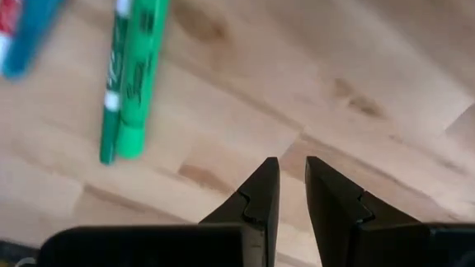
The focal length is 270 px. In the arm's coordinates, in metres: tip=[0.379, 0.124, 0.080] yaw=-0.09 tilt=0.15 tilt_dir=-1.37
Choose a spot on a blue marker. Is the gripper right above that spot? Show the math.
Blue marker: at (37, 7)
Going straight down, the gripper lands at: (275, 86)
Offset right in the picture ~ -0.132 m
Offset up in the picture ~ 0.054 m
Picture right, in the arm's axes = (cos(yaw), sin(yaw)) = (cos(-0.09), sin(-0.09)) = (0.996, -0.090)
Picture up, in the arm's axes = (-sin(yaw), cos(yaw)) = (0.090, 0.996)
Move = offset right * picture right + offset up * picture up = -0.132 * (0.996, -0.090) + 0.054 * (0.090, 0.996) = (-0.127, 0.066) m
New position = tip + move = (0.379, 0.124) + (-0.127, 0.066) = (0.252, 0.190) m
Length of the move = sqrt((-0.127)**2 + 0.066**2) = 0.143 m
Lined up (within 0.02 m)? 0.143 >= 0.02, so no
